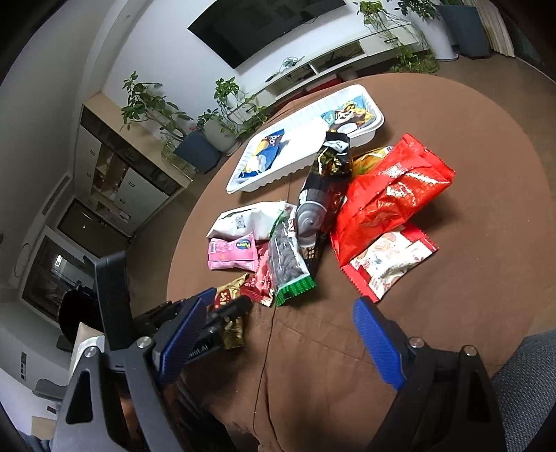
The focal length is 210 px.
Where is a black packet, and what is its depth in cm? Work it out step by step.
Position in the image: (325, 187)
Opposite edges: (299, 195), (339, 209)
Apparent span = √((339 - 299)² + (209 - 195)²) = 42 px
Physical span ≈ 3.9 cm
Depth = focal length × physical span / apparent span = 210 × 3.9 / 42 = 19.5 cm
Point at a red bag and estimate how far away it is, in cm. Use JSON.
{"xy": [383, 198], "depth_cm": 14.8}
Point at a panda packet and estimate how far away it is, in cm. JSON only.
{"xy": [350, 116], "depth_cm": 25.5}
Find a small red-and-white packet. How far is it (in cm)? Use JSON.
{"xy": [396, 251], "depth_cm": 14.6}
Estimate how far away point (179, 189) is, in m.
3.117
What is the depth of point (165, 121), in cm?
212.6
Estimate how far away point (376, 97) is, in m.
0.305
